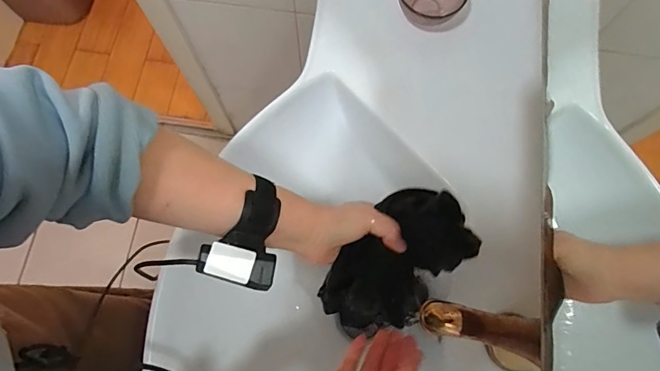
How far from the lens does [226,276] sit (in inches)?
14.59

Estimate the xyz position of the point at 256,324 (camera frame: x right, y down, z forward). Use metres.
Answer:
(-0.104, 0.194, 0.584)

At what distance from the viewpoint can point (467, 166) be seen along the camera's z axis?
24.26 inches

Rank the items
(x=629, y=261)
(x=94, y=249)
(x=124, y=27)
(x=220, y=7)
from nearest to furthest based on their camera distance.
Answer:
1. (x=629, y=261)
2. (x=220, y=7)
3. (x=94, y=249)
4. (x=124, y=27)

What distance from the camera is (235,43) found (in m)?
0.902

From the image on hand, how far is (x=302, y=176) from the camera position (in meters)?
0.602

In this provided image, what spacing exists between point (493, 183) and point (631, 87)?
43.5 centimetres

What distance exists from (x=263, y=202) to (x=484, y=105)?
1.253ft

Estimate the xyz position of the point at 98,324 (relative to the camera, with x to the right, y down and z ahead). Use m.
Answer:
(-0.344, 0.206, 0.617)

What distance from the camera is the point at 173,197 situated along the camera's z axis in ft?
1.118

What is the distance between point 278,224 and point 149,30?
4.149 ft

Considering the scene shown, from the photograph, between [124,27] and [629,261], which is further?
[124,27]

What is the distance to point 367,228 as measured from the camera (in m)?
0.416

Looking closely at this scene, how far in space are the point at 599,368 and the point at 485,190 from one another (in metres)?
0.270

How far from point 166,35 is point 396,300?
2.618 ft

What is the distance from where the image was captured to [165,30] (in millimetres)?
920

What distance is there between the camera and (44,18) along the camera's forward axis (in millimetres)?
1483

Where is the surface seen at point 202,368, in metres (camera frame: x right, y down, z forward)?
(-0.164, 0.234, 0.533)

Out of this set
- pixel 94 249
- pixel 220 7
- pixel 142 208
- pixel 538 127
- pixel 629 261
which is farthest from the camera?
pixel 94 249

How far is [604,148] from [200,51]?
32.34 inches

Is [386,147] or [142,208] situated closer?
[142,208]

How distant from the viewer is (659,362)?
0.503 meters

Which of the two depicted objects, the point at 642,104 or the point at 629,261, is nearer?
the point at 629,261
